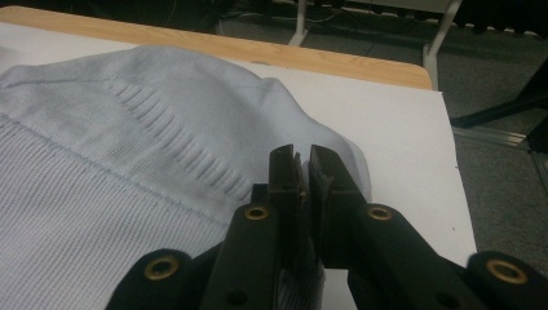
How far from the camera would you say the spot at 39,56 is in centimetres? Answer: The distance between the lens and the spot at 39,56 is 39.6 cm.
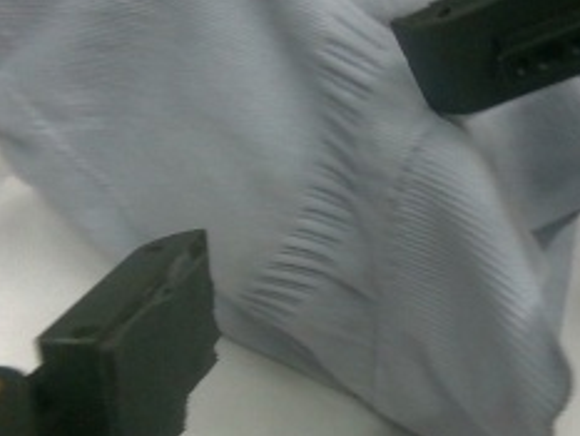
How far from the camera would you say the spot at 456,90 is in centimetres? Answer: The distance between the lens and the spot at 456,90 is 12.2 cm.
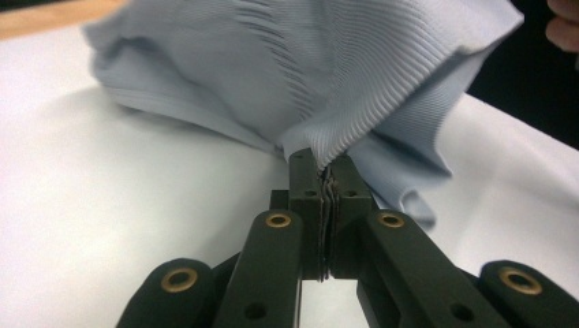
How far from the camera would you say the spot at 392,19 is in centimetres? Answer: The distance between the lens and the spot at 392,19 is 8.8 cm.
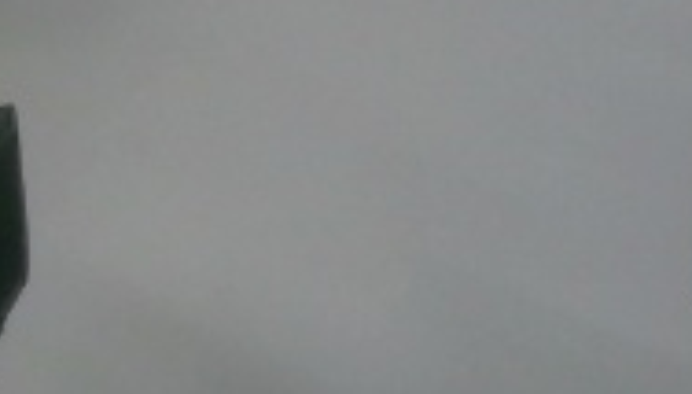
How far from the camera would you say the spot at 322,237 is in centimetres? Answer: The distance between the lens and the spot at 322,237 is 20.8 cm.
